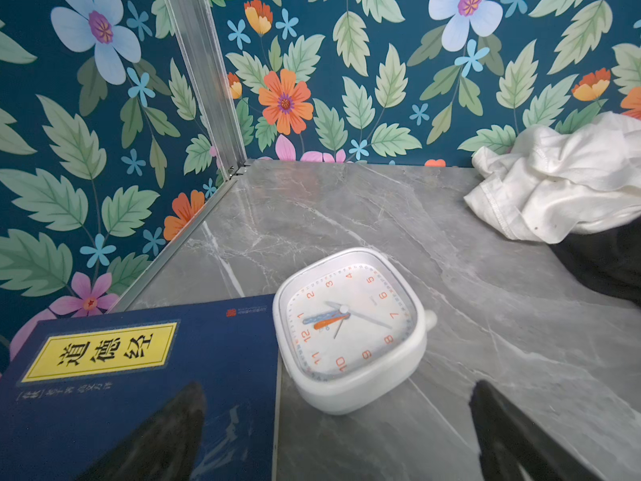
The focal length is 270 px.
1. If you sort the white clock and the blue book by negative x ascending, which is at index 0, the white clock or the blue book?
The white clock.
2. If the camera photo were rotated 180 degrees, which side of the white clock would the blue book appear on: right or left?
Right.
